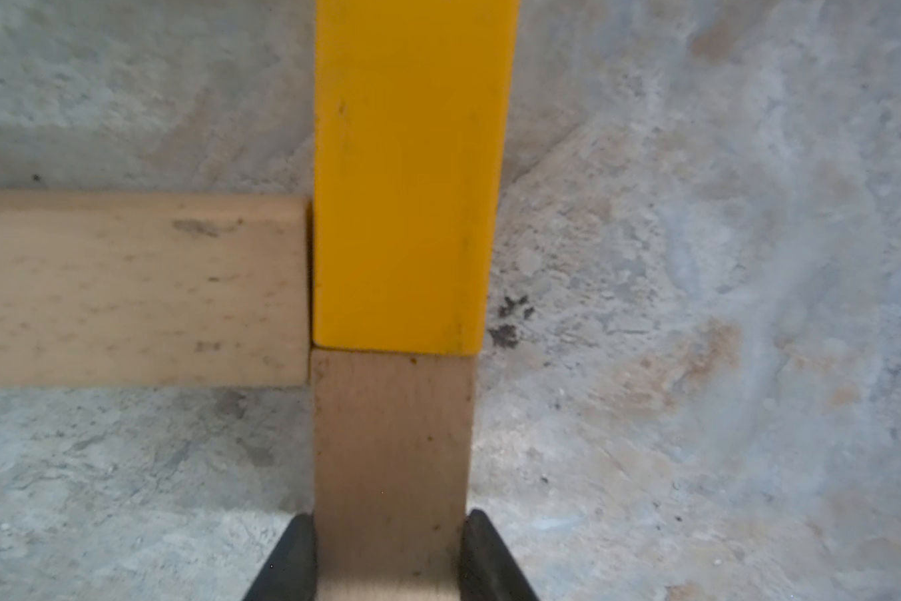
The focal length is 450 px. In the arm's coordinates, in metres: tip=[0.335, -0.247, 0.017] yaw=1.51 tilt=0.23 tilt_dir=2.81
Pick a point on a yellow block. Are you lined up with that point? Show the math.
Yellow block: at (423, 174)
Going straight down, the gripper lands at: (390, 525)
Error right in the image ≈ 0.005 m
Error up in the image ≈ 0.069 m
Image right, in the arm's axes = (cos(yaw), sin(yaw)) = (cos(1.51), sin(1.51)) = (0.061, 0.998)
Image up, in the arm's axes = (-sin(yaw), cos(yaw)) = (-0.998, 0.061)
Move = error right · image right + error up · image up = 0.005 · (0.061, 0.998) + 0.069 · (-0.998, 0.061) = (-0.069, 0.009) m
New position = tip + move = (0.335, -0.247) + (-0.069, 0.009) = (0.266, -0.238) m
Length of the move = √((-0.069)² + 0.009²) = 0.070 m
Lined up (within 0.02 m)? 0.070 ≥ 0.02, so no
